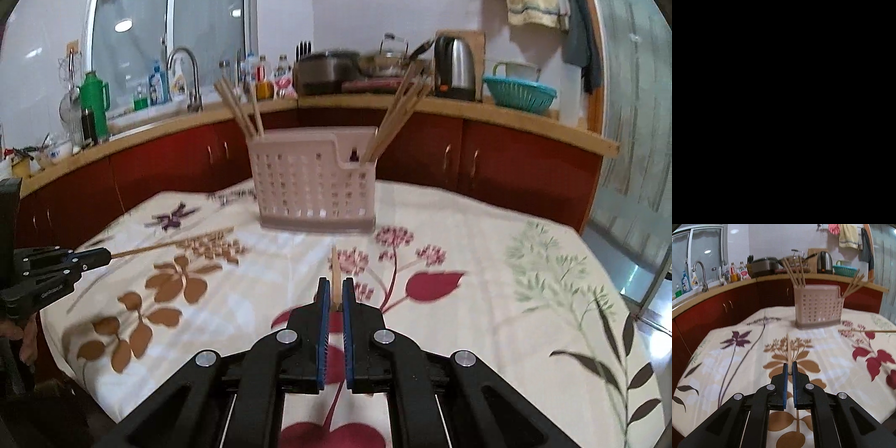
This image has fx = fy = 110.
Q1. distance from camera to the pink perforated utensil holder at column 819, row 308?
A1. Approximately 330 mm.

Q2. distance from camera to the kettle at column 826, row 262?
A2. Approximately 685 mm.

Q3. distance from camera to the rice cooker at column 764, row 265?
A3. Approximately 913 mm.

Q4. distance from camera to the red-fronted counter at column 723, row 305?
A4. Approximately 649 mm.

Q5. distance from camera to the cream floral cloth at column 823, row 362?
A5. Approximately 239 mm.

